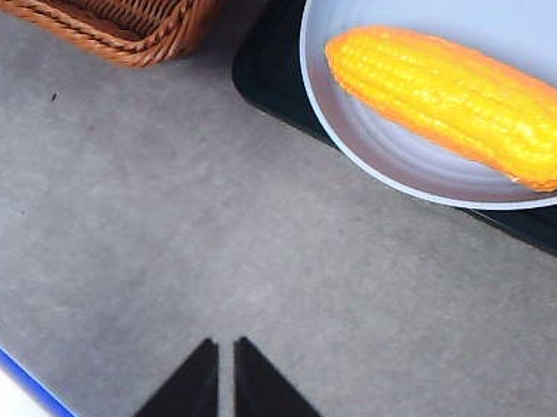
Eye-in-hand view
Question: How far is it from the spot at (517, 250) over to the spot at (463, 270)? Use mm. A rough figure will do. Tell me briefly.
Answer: Close to 26 millimetres.

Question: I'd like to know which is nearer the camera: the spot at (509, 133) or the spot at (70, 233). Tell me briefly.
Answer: Pretty sure it's the spot at (509, 133).

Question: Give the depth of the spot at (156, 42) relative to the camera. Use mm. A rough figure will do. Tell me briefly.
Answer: That's 345 millimetres.

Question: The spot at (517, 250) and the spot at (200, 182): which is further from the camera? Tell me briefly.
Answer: It would be the spot at (200, 182).

